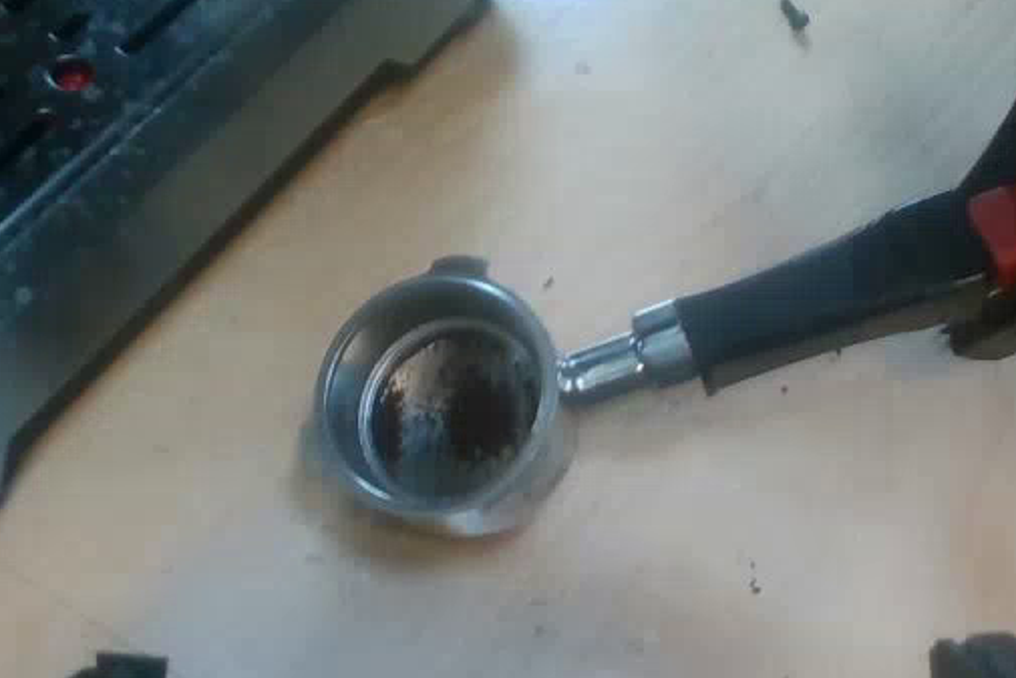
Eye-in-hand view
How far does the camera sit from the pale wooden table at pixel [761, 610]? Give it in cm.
The camera is 31.1cm from the pale wooden table at pixel [761, 610].
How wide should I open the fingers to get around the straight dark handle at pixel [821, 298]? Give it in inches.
Around 0.9in across.
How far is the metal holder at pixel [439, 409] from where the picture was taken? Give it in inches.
Roughly 12.4in.
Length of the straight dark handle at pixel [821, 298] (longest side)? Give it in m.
It's about 0.069m long.
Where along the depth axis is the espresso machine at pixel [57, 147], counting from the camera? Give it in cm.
Close to 28.8cm.
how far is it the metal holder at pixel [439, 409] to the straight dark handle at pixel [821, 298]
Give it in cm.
I get 9.9cm.
